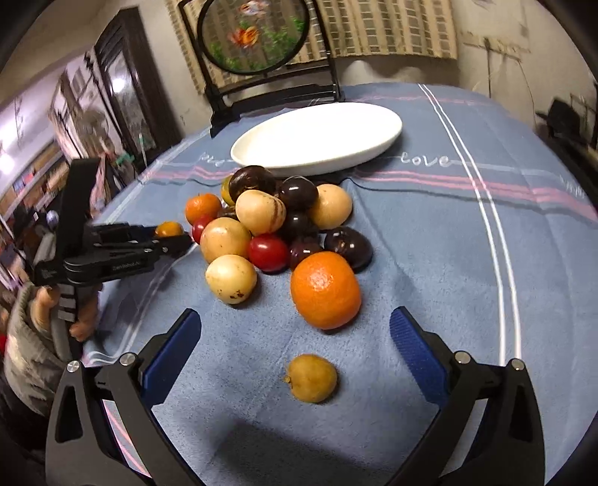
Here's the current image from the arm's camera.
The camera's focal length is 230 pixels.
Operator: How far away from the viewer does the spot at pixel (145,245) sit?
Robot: 0.173 m
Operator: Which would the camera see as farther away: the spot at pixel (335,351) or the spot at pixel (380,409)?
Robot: the spot at pixel (335,351)
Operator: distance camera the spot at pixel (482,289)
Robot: 0.118 m
